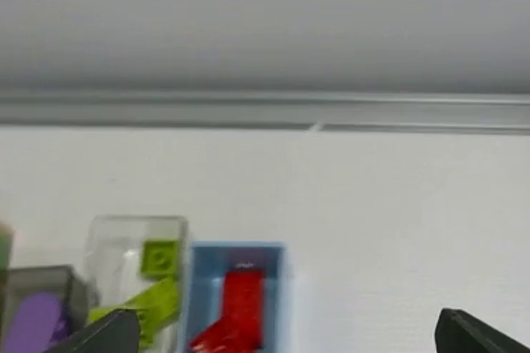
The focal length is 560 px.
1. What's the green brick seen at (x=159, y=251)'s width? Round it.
roughly 3 cm
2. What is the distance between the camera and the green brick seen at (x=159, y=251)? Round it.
I'd estimate 49 cm.
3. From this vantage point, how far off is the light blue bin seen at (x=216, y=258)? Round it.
The light blue bin seen at (x=216, y=258) sits about 45 cm away.
